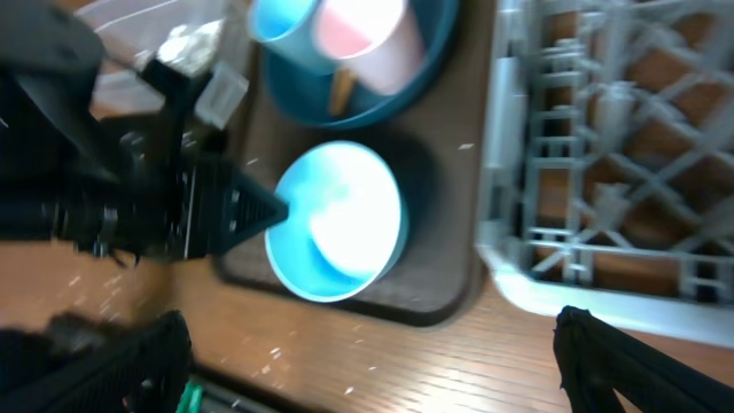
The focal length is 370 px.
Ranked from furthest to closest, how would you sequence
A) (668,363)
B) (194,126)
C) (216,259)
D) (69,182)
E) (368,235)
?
(216,259), (368,235), (194,126), (69,182), (668,363)

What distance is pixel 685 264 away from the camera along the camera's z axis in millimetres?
216

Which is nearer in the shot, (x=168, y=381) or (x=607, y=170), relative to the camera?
(x=168, y=381)

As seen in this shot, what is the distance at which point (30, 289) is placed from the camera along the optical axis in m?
0.62

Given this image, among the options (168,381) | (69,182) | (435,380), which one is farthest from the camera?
(435,380)

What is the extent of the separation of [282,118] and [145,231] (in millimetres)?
232

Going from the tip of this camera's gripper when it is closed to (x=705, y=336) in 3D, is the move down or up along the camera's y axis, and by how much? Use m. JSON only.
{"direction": "down", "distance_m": 0.036}

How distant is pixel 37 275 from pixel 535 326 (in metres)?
0.77

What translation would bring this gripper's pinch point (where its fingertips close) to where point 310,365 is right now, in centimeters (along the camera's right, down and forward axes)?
(-4.8, 11.2, 24.3)

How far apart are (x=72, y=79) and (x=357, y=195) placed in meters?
0.21

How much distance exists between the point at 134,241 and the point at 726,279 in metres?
0.34

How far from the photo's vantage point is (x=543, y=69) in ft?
0.92

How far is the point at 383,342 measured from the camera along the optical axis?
31.0cm

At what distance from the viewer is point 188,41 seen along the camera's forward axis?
0.45 metres

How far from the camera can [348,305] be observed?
32.6 cm

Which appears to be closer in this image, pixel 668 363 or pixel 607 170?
pixel 668 363

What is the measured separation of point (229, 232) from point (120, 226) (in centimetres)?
6.5

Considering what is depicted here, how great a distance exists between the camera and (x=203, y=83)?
24.6 cm

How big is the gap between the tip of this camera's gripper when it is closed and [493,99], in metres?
0.16

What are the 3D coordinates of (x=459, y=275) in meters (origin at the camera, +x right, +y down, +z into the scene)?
(0.074, 0.055, 0.289)

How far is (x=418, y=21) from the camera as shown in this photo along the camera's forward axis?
14.04 inches

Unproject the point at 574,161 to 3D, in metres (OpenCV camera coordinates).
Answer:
(0.146, -0.030, 0.257)

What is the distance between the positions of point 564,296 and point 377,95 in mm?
237

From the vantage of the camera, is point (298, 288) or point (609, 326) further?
point (298, 288)

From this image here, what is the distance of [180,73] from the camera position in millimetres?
246

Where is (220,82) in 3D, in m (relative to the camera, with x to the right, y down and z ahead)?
(-0.097, -0.083, 0.252)

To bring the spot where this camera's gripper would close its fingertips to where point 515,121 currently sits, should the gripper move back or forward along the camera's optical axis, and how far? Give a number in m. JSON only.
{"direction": "forward", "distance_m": 0.127}
